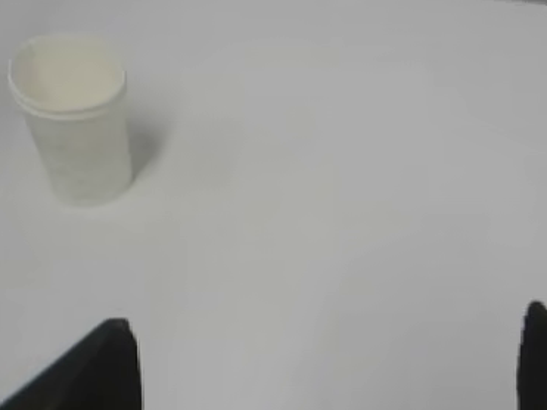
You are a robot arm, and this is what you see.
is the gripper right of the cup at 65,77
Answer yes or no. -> Yes
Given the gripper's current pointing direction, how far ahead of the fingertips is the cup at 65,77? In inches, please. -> Roughly 14.5 inches
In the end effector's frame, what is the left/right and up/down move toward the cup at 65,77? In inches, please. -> 6.4 inches to the left and 1.7 inches down
